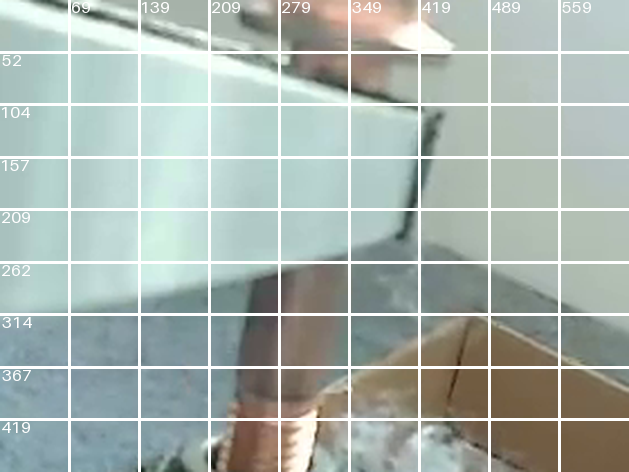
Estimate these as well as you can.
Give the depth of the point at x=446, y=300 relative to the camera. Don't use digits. fifty-one centimetres
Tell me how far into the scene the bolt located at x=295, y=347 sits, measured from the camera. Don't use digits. eleven centimetres
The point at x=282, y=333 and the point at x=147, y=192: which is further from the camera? the point at x=282, y=333
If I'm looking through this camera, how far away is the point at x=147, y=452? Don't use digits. thirty-six centimetres
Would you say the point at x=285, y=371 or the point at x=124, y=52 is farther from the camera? the point at x=285, y=371
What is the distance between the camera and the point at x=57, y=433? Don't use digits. thirty-six centimetres
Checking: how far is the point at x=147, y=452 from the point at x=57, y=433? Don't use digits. three centimetres
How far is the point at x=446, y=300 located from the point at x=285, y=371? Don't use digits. forty centimetres
